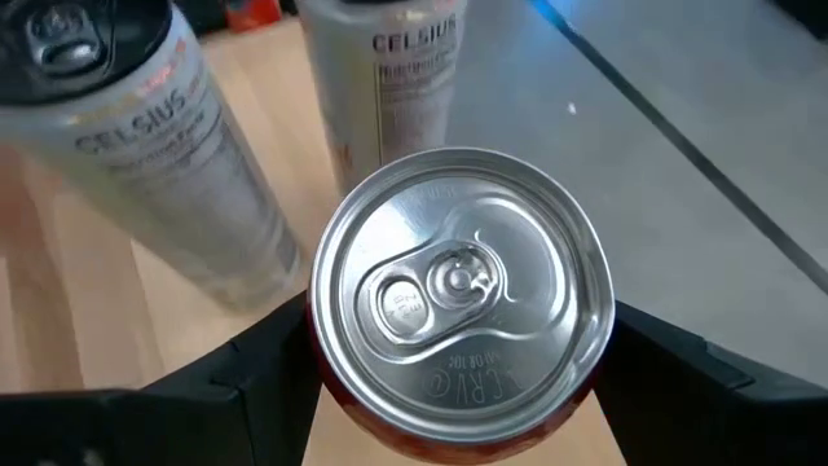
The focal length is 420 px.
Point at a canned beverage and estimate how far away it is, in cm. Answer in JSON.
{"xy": [461, 297], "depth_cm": 8.1}
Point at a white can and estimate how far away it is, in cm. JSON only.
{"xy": [383, 44], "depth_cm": 12.6}
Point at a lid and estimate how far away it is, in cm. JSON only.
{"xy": [75, 43], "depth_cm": 10.3}
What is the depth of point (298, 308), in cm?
8.9
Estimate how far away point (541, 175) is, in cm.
9.1
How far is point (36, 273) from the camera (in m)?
0.386
